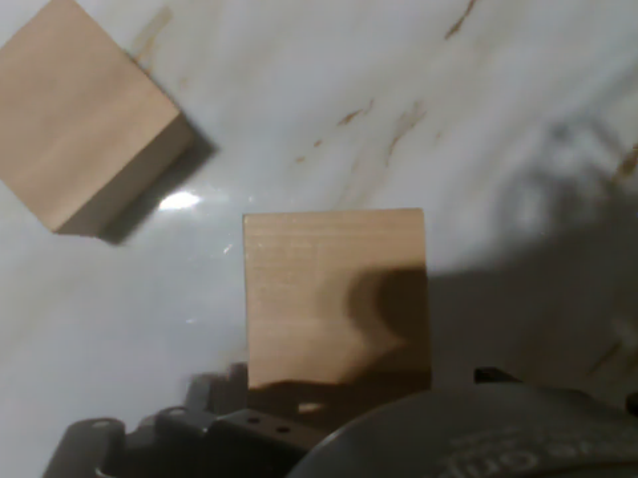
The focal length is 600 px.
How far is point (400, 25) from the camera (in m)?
0.255
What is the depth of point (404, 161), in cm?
25.4
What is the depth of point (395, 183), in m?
0.254
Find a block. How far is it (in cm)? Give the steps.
Pixel: (64, 117)
Edge pixels: (6, 182), (132, 61)
Size in the image = sqrt((132 - 6)^2 + (182 - 61)^2) = 175 px
Physical size ≈ 5.8 cm
Distance = focal length * physical size / size in the image = 600 * 5.8 / 175 = 19.9 cm
